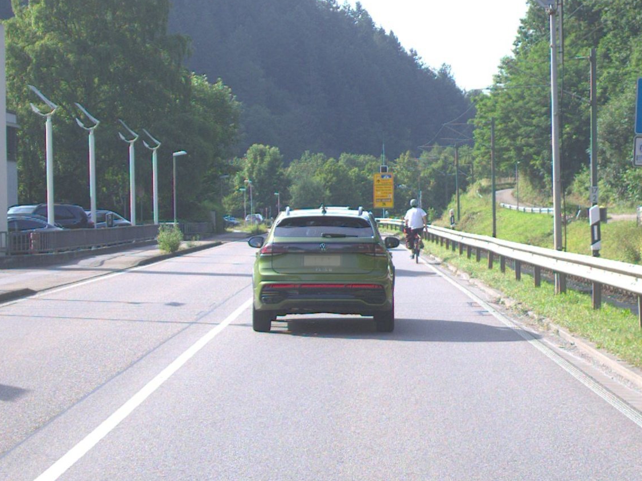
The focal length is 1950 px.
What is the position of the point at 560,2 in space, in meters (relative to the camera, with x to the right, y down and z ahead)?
(3.58, -3.52, 28.98)

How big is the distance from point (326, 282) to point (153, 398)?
23.6 feet

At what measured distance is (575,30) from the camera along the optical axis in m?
29.2

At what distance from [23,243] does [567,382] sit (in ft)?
113

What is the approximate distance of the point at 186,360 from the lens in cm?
1925

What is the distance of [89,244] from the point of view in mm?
54018

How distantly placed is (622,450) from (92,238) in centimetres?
4292

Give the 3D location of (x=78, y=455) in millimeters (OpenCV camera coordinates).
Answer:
(-1478, 1304, 11961)

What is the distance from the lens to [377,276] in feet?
73.4

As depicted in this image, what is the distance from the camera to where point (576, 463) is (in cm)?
1166

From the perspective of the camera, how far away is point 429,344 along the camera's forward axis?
2143cm

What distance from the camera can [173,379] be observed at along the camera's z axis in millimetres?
17016

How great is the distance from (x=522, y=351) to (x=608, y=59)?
54.7 meters

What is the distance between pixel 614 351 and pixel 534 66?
55.0m

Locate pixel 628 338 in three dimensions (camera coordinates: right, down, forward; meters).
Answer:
(3.19, 1.01, 20.19)

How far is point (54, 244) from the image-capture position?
51769mm

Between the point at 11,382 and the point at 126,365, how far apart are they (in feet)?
5.77

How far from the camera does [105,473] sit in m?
11.0

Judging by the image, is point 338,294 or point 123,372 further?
point 338,294
